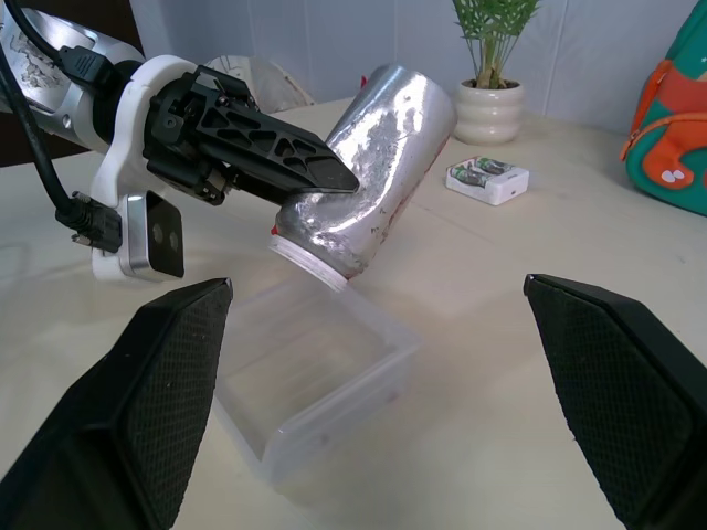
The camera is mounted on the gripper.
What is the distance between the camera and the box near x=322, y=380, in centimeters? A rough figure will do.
28
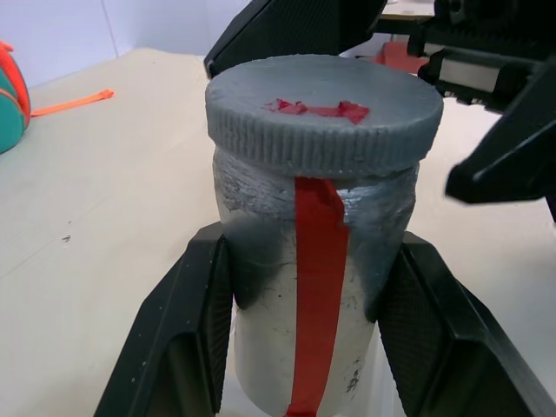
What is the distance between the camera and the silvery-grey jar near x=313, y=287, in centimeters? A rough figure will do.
7
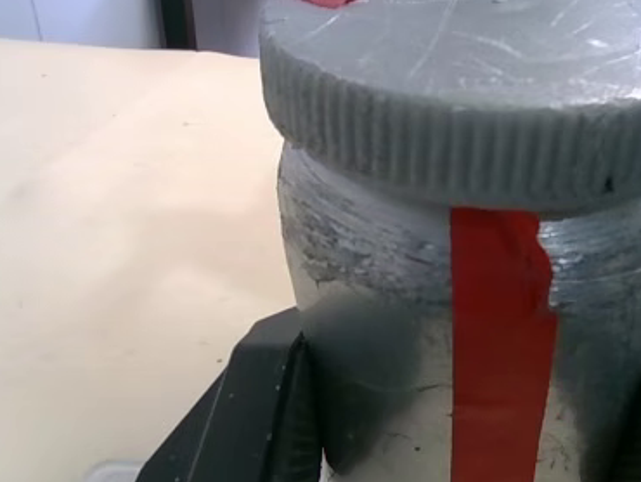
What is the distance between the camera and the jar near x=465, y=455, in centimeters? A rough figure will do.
7
